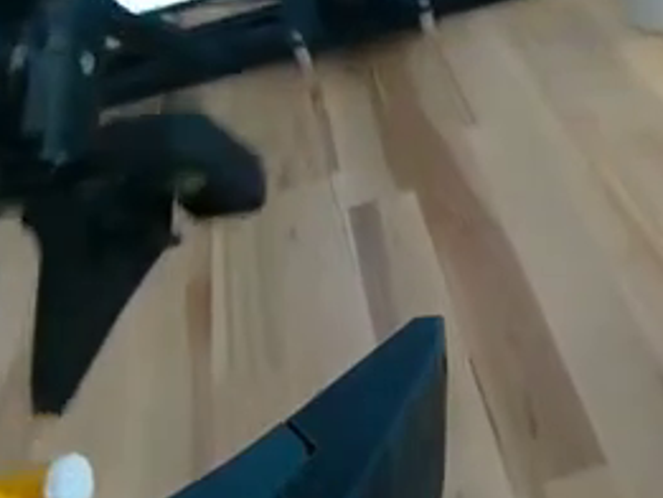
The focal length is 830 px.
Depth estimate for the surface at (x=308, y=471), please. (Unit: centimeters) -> 6.8 centimeters
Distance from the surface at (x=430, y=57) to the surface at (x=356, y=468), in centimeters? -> 60.9 centimeters
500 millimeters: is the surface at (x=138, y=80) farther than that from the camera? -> yes
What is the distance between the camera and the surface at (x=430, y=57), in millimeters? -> 647 millimeters
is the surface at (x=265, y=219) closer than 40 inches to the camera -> yes
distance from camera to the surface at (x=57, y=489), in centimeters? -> 40.6 centimeters
